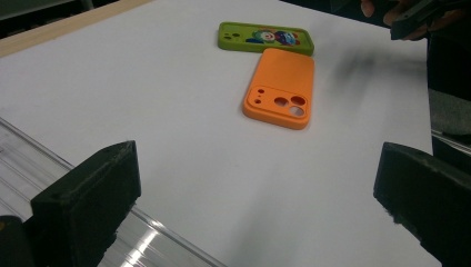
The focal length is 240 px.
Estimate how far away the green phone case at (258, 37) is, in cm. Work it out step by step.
Physical size ≈ 14.8 cm
Edge pixels: (218, 35), (312, 42)
Size in pixels = √((312 − 218)² + (42 − 35)²) = 94 px
Depth = focal length × physical size / size in pixels = 240 × 14.8 / 94 = 37.8 cm
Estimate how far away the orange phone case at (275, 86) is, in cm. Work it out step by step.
Physical size ≈ 7.1 cm
Edge pixels: (252, 80), (311, 95)
Size in pixels = √((311 − 252)² + (95 − 80)²) = 61 px
Depth = focal length × physical size / size in pixels = 240 × 7.1 / 61 = 27.9 cm
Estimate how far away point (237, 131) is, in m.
0.244
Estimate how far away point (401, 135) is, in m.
0.267
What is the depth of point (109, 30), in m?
0.363
